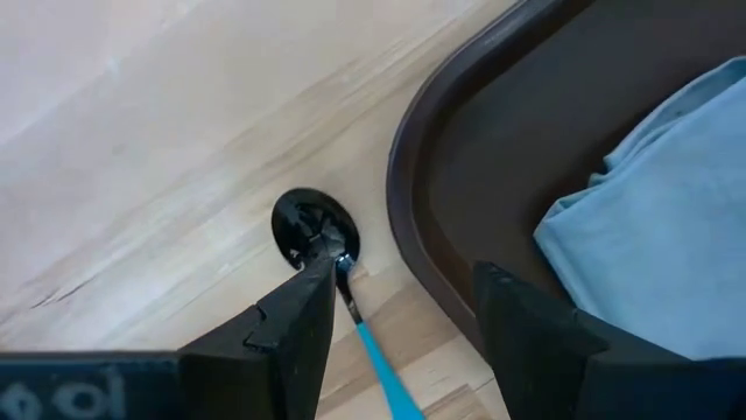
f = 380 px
What is the fingertip distance to the blue-handled utensil at pixel column 363, row 338 in m?
approx 0.091 m
